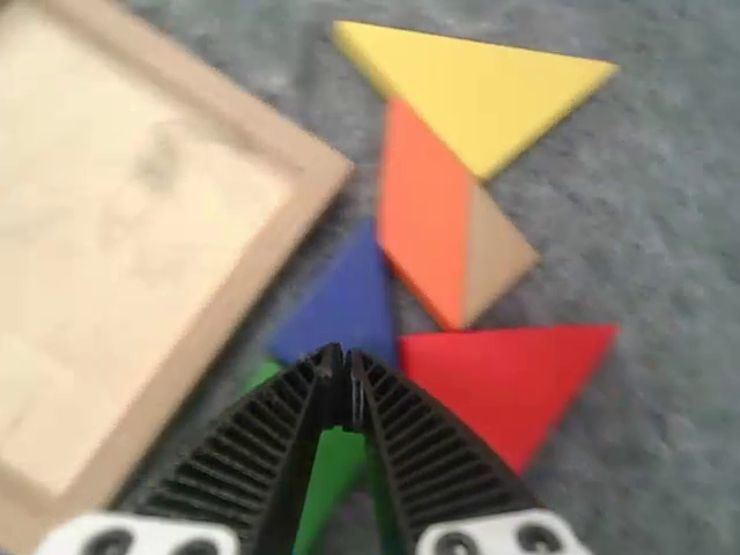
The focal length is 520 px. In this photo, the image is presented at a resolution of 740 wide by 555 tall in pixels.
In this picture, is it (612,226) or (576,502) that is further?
(612,226)

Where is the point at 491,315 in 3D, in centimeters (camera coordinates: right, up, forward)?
(3.9, -1.3, 16.3)

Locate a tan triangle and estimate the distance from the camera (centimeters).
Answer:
[498, 249], 16.2 centimeters

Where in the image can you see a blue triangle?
(342, 306)

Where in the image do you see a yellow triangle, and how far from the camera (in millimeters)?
[474, 86], 171 millimeters

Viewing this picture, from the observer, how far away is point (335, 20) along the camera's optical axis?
0.582ft

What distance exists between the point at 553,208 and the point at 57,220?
0.15 meters

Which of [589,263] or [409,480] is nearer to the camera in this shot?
[409,480]

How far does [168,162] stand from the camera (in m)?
0.15

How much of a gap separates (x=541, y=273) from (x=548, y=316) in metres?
0.01

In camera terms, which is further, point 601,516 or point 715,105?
point 715,105

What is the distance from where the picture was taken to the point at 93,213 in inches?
5.81

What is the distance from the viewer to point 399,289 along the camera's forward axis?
0.526ft

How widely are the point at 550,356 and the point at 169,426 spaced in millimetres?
109

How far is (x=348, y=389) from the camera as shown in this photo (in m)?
0.12

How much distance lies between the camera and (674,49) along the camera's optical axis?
20.1cm

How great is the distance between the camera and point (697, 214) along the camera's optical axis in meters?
0.18

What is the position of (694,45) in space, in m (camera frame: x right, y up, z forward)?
(0.128, 0.088, 0.203)

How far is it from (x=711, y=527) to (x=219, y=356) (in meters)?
0.16

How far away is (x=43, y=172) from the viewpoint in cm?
14.8

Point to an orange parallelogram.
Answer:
(421, 214)

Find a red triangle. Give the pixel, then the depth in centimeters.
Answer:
(503, 375), 15.2 centimeters
